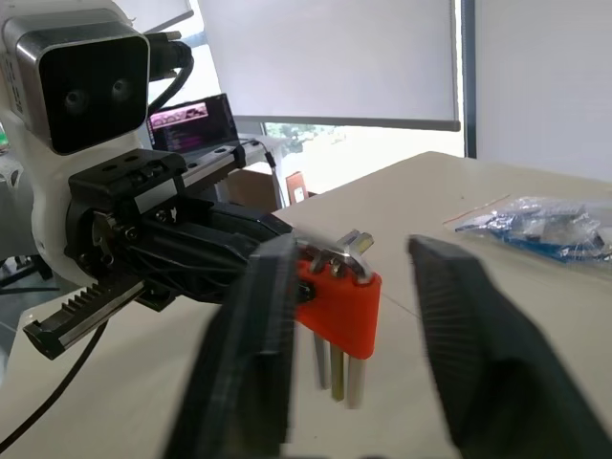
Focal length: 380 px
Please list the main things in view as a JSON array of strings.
["robot arm", "black gripper", "red holder with metal keys", "table", "clear plastic bag", "laptop", "window blinds"]
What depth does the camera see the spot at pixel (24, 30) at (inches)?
4.5 inches.
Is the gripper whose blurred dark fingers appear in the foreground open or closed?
The foreground gripper is open.
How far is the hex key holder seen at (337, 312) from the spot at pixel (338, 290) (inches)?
0.3 inches.
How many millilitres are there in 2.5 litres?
There are 2500 millilitres in 2.5 litres.
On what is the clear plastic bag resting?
The clear plastic bag is resting on the table.
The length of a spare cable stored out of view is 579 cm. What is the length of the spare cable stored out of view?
The spare cable is 579 cm long.
